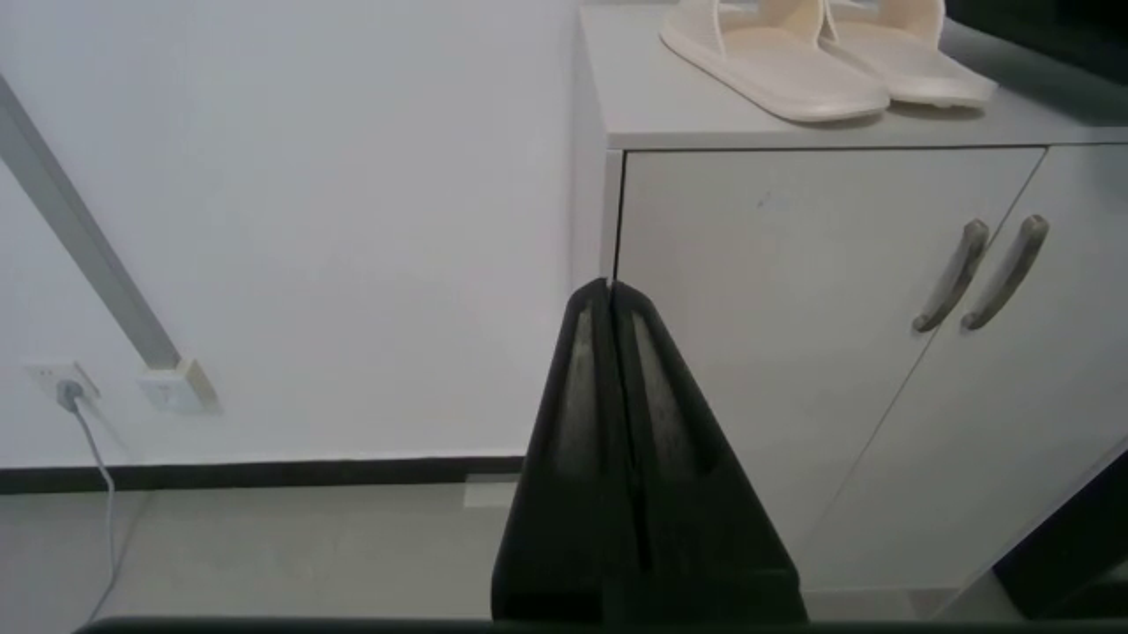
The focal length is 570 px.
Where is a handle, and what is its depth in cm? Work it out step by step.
Position in the image: (1035, 226)
Edge pixels: (973, 330), (1044, 219)
Apparent size = sqrt((1044 - 973)^2 + (330 - 219)^2) = 132 px
Physical size: about 7.6 cm
Depth = focal length * physical size / apparent size = 570 * 7.6 / 132 = 32.8 cm
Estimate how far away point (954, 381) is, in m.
0.391
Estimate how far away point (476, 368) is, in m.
0.683
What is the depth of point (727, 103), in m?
0.288
